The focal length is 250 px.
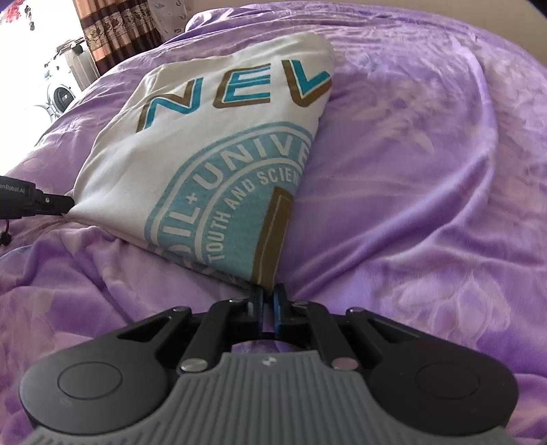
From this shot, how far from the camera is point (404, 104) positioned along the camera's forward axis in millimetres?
231

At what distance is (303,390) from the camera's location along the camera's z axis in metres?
0.047

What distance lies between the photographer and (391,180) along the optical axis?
164 millimetres

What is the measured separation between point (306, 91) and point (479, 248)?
7.48 inches

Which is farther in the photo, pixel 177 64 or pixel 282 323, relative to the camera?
pixel 177 64

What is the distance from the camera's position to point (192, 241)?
0.146 metres

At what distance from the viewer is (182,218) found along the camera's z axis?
0.154m

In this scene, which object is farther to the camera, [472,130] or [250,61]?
[250,61]

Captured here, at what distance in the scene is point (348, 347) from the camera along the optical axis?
0.063m

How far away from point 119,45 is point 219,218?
5.467 ft

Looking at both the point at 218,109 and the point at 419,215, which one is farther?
the point at 218,109

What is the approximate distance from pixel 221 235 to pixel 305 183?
0.074 metres

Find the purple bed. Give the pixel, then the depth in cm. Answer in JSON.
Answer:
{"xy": [427, 171], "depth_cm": 16.3}

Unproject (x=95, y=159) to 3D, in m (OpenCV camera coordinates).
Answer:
(-0.181, -0.072, 0.211)

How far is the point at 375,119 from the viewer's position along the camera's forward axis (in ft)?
0.725

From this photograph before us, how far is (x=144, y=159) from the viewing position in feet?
0.611

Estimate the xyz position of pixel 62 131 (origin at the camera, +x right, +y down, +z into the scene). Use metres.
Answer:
(-0.334, -0.156, 0.285)

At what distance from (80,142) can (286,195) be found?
0.317 metres
